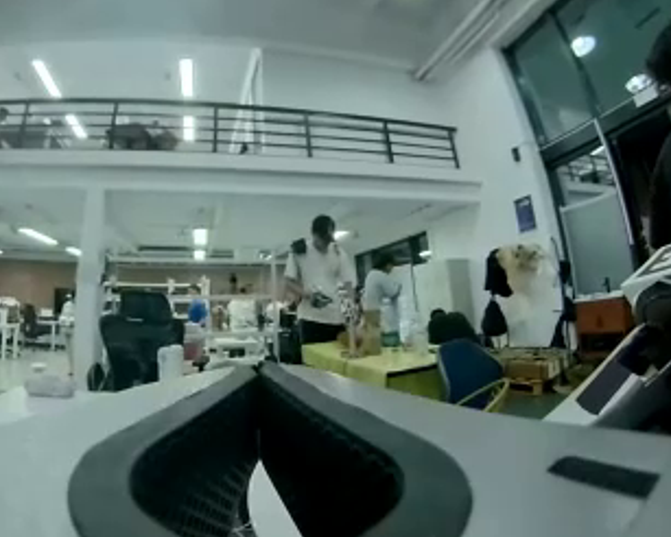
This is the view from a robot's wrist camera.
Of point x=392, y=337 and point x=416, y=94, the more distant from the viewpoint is point x=416, y=94.
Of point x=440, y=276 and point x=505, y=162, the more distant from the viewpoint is point x=440, y=276.
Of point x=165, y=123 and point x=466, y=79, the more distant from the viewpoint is point x=466, y=79.
